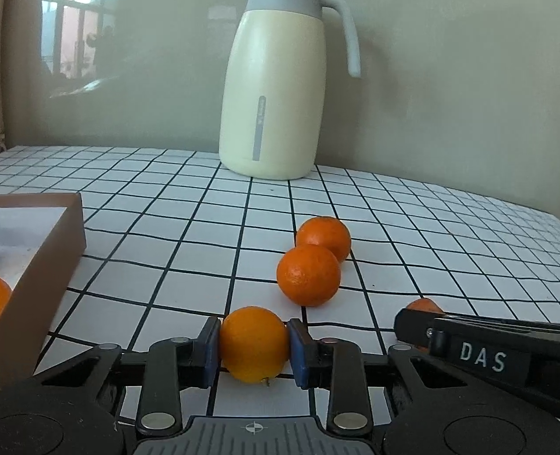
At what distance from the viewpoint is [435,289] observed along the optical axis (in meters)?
0.245

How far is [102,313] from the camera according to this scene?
0.169m

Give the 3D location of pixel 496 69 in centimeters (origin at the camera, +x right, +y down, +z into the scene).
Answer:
(40.9, -30.0, 46.5)

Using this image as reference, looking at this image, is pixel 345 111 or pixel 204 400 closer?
pixel 204 400

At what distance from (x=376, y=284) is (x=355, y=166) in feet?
1.138

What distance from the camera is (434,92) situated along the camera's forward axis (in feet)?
1.618

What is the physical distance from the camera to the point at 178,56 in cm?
46.7

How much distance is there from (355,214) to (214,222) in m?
0.155

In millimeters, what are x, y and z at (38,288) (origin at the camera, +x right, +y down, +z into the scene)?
(-125, 30, 135)

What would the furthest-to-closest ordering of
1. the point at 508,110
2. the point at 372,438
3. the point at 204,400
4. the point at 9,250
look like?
the point at 508,110
the point at 9,250
the point at 204,400
the point at 372,438

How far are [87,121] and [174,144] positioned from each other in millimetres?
177

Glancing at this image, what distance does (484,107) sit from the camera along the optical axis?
498 mm

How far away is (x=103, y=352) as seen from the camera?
0.082 meters

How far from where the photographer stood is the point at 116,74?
0.470 meters

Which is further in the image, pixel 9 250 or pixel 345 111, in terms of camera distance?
pixel 345 111

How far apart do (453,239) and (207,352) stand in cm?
33.0

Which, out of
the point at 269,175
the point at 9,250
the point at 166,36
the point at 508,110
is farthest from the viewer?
the point at 508,110

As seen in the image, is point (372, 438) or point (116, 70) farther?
point (116, 70)

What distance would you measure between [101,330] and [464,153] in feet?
2.030

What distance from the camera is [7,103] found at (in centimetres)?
46.6

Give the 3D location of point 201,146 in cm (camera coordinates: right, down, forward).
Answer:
(-13.0, -13.7, 53.0)

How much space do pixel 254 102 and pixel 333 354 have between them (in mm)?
336

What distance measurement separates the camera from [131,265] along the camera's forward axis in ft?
0.714
